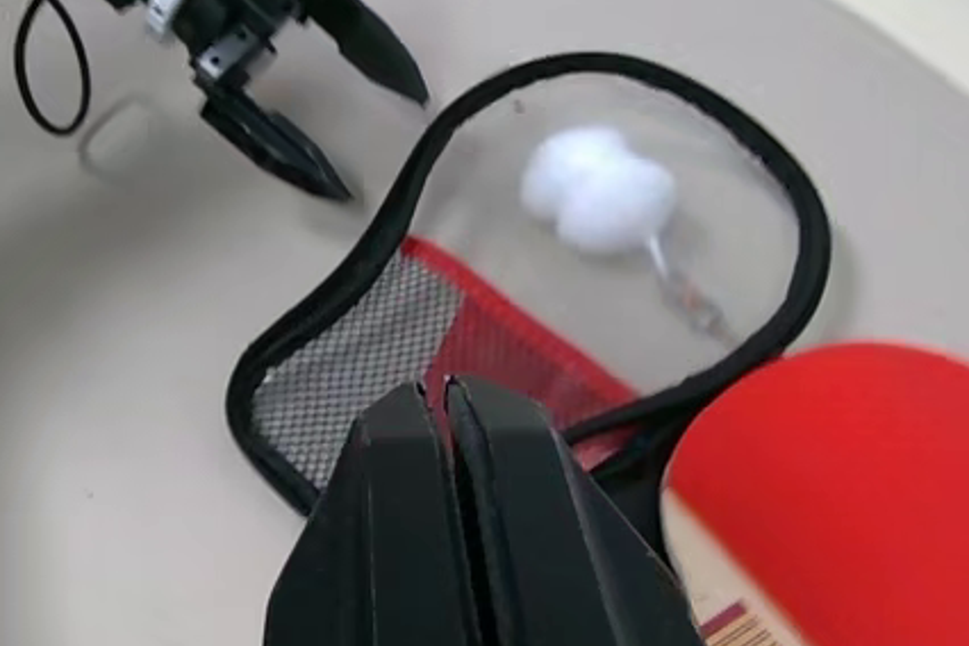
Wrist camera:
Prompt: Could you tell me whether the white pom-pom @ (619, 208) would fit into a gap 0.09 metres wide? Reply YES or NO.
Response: YES

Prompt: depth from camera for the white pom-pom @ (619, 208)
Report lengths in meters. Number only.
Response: 0.39

